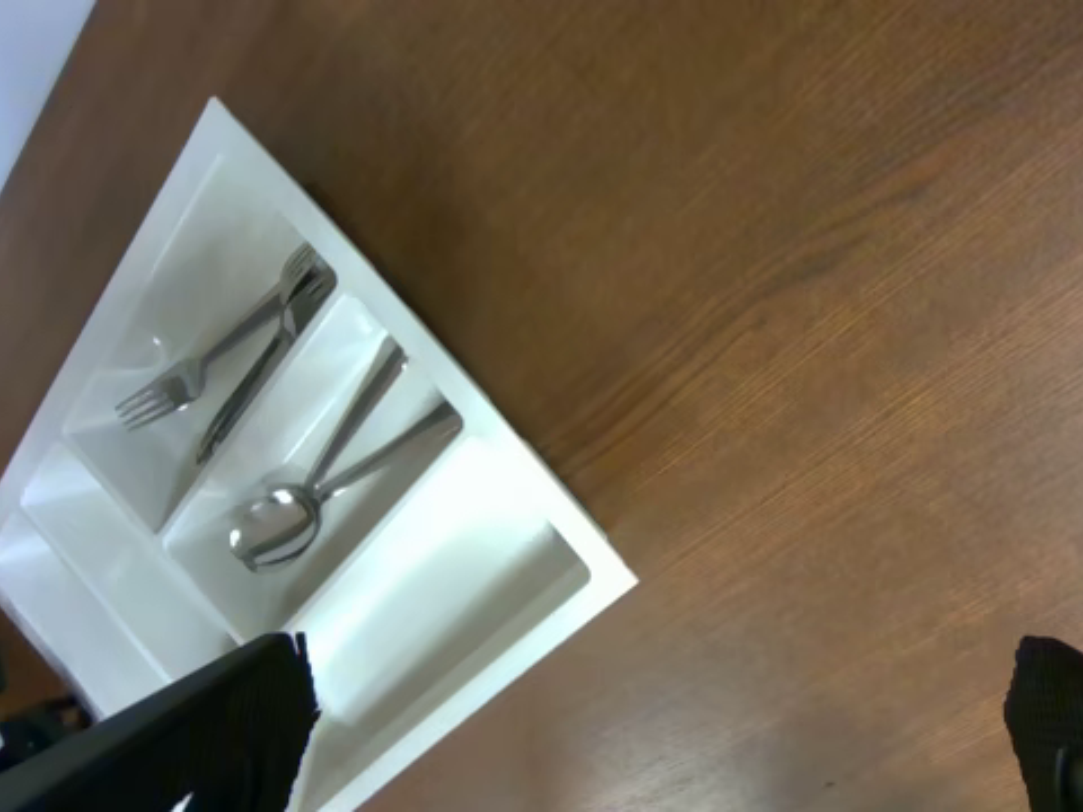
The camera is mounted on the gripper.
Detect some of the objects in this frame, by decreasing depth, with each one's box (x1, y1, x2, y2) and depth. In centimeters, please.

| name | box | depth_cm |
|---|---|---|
| silver fork | [115, 244, 320, 431] | 48.5 |
| silver spoon | [230, 401, 460, 573] | 46.9 |
| silver fork | [196, 259, 336, 465] | 42.6 |

